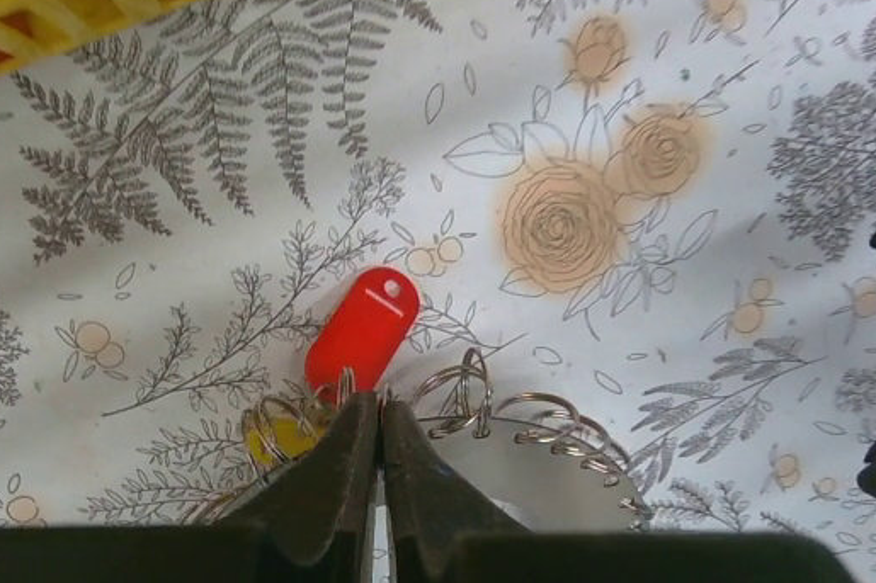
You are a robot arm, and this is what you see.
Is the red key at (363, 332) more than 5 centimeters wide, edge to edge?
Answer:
no
